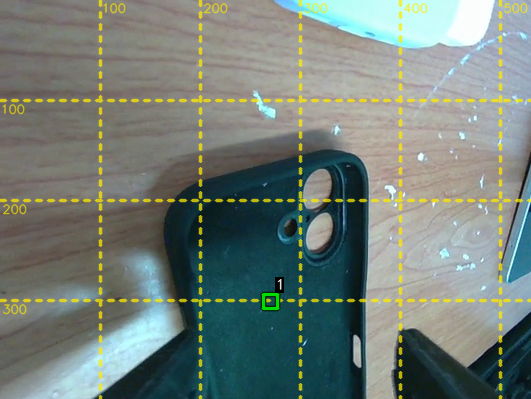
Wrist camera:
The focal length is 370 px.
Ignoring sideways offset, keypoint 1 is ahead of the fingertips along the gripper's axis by 3.4 centimeters.
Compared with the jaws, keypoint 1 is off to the left.
